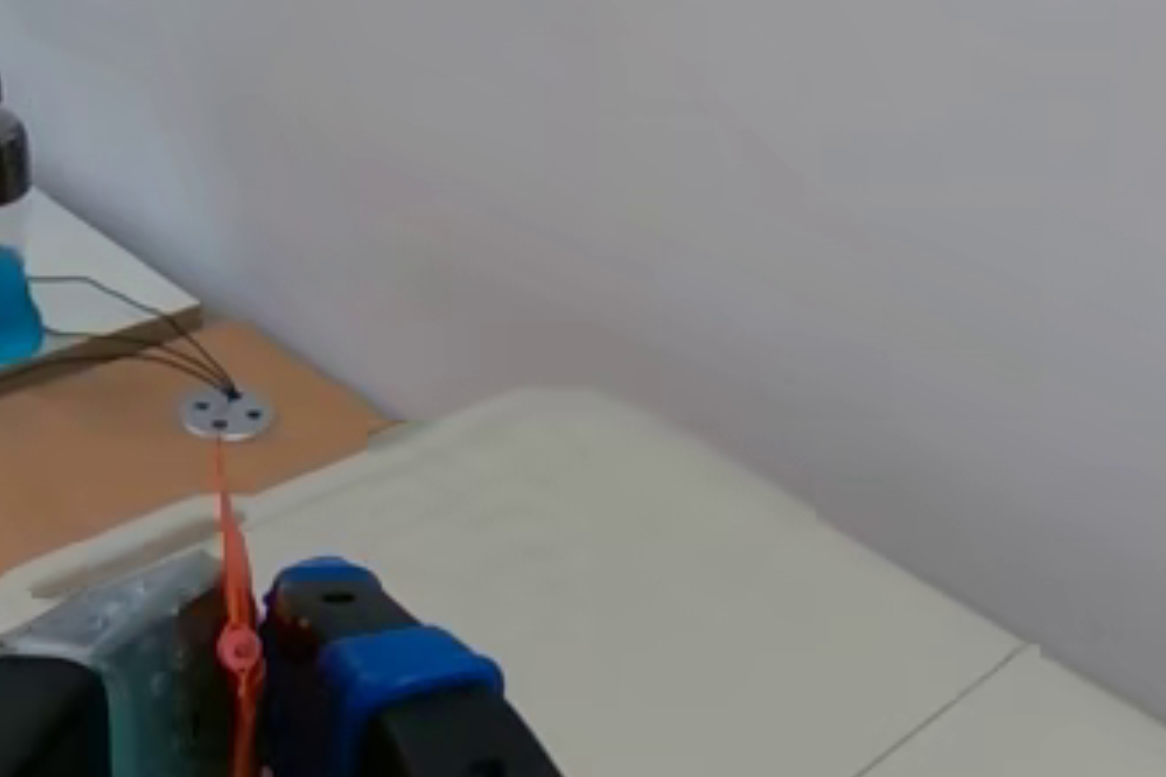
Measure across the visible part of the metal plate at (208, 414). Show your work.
True size ≈ 7.2 cm
Edge pixels: (184, 409), (274, 422)
Size in pixels = √((274 − 184)² + (422 − 409)²) = 91 px
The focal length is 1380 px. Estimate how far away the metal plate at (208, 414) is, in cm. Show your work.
Distance = focal length × true size ÷ size in pixels = 1380 × 7.2 ÷ 91 = 109.2 cm
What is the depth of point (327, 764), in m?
0.11
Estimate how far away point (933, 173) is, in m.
0.67
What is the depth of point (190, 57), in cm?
111.1
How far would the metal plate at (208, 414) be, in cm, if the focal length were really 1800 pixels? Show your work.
Distance = focal length × true size ÷ size in pixels = 1800 × 7.2 ÷ 91 = 142.4 cm
